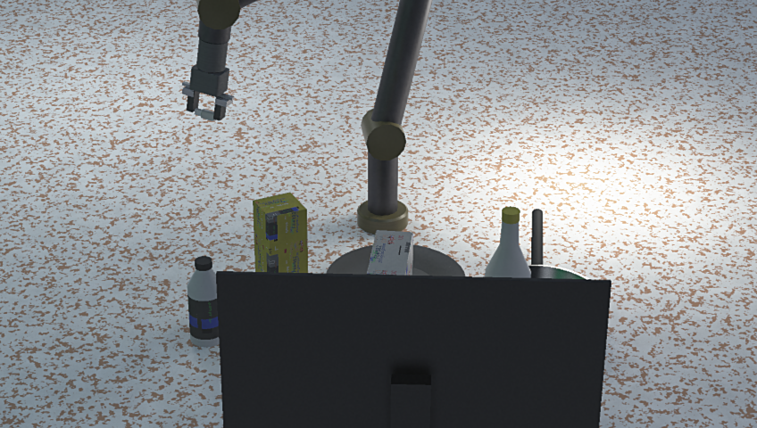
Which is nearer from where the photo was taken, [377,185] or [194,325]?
[194,325]

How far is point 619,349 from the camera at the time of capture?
280.0 centimetres

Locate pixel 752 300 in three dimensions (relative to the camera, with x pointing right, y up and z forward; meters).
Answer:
(0.683, -0.159, 2.947)

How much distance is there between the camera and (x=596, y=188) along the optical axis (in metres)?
3.337

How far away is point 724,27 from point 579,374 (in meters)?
2.124

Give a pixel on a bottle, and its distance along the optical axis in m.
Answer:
[203, 304], 2.760 m

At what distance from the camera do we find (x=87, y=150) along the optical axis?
11.428ft

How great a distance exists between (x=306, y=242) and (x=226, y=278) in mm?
689

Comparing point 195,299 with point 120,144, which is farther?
point 120,144

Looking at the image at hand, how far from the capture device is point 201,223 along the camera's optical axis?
10.485 feet

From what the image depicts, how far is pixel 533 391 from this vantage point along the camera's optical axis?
2240 mm

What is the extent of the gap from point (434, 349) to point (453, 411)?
0.108 metres

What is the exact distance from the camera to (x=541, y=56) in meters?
3.956

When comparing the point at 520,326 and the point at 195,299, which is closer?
the point at 520,326

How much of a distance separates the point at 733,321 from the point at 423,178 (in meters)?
0.775

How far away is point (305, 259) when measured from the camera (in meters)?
2.870

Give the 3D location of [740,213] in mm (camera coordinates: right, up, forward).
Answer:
(728, 1, 3244)

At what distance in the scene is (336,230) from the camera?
317.3 centimetres
